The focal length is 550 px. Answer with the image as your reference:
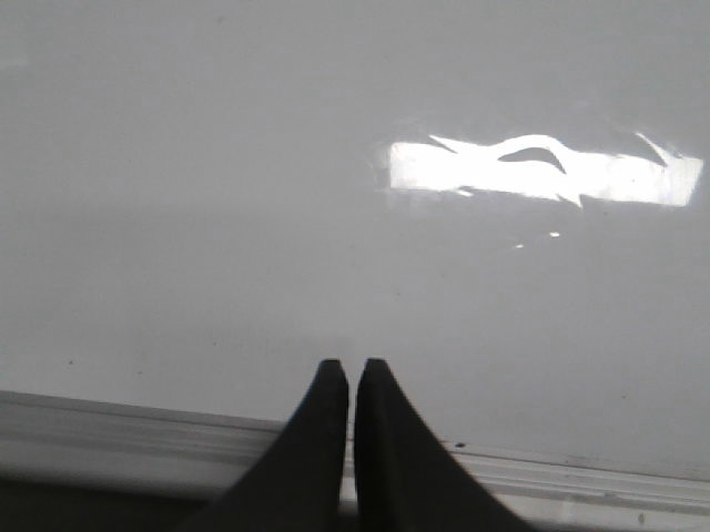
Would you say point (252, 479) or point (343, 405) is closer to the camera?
point (252, 479)

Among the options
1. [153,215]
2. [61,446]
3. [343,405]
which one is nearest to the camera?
[343,405]

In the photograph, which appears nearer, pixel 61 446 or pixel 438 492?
pixel 438 492

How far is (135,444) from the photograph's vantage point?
0.466ft

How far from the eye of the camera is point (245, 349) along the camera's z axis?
154 millimetres

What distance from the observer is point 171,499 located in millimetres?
137

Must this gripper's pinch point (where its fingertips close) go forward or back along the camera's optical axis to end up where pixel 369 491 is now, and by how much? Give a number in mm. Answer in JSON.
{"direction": "back", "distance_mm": 31}

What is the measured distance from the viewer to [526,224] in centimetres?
16.5

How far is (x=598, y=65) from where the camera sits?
0.580ft

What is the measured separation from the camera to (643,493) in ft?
0.49

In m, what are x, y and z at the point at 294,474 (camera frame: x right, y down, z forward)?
(-0.008, 0.030, 0.072)

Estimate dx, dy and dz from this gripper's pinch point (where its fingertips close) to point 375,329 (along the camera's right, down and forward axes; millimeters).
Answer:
(6, -8, 41)

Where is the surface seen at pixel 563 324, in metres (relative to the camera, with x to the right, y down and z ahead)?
(0.061, 0.024, 0.161)

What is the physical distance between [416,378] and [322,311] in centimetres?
3.3

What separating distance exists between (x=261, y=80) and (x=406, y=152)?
0.164ft

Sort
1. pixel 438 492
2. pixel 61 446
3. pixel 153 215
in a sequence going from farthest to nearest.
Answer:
pixel 153 215 → pixel 61 446 → pixel 438 492

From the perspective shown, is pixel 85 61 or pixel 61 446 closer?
pixel 61 446

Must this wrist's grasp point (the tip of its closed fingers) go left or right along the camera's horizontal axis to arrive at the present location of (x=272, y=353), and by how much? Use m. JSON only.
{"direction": "left", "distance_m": 0.023}

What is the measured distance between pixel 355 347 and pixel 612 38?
0.425 ft

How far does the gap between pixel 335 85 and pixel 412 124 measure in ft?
0.09

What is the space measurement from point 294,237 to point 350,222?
17 millimetres

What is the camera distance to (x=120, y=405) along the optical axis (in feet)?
0.49

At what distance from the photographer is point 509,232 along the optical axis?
0.16 meters

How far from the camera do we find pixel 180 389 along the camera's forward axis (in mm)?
154

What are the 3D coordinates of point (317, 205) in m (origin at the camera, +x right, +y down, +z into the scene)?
(-0.011, -0.011, 0.163)

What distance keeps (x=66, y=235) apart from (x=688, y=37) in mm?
205

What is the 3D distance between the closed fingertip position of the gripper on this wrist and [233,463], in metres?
0.05
